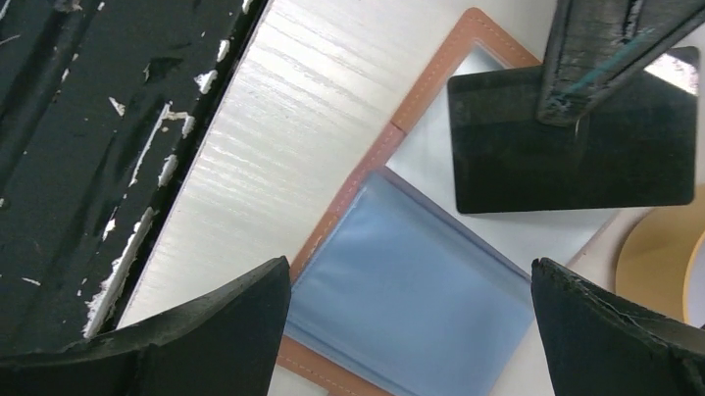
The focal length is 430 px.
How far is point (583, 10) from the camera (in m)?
0.14
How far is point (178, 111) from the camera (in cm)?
14.6
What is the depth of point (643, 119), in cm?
14.5
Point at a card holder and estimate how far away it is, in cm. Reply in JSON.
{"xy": [411, 299], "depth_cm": 17.7}
